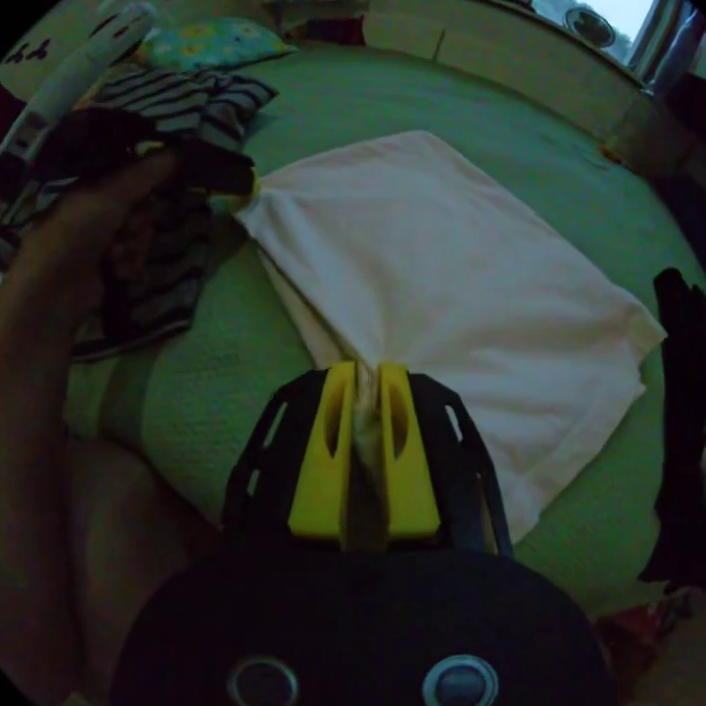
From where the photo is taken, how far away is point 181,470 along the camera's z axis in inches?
6.32

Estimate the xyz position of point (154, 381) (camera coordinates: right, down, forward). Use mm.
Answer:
(-153, 19, 179)

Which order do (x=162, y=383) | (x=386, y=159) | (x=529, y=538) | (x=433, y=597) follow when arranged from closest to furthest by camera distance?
(x=433, y=597) < (x=529, y=538) < (x=162, y=383) < (x=386, y=159)

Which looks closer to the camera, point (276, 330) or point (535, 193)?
point (276, 330)

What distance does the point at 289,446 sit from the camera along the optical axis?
0.08m

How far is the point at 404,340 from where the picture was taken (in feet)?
0.59

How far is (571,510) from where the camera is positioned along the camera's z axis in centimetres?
13.5

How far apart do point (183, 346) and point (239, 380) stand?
5.9cm

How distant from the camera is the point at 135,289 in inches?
7.24

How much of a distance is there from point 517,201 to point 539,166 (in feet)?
0.65

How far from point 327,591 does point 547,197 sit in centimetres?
44.8

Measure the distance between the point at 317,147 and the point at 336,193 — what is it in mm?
116

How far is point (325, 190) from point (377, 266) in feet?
0.34

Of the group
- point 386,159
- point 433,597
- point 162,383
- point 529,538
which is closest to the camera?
point 433,597

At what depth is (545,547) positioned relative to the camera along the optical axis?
12.8 centimetres

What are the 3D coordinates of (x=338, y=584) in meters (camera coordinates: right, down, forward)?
(-0.004, 0.044, 0.041)

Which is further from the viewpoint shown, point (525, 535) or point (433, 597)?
point (525, 535)

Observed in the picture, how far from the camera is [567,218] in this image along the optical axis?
269 millimetres

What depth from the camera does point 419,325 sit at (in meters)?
0.18

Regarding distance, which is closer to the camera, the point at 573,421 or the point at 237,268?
the point at 573,421

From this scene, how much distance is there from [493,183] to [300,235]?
0.772ft

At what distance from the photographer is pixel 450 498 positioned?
6.2cm

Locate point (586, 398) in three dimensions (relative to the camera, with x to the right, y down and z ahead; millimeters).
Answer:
(180, 32, 161)
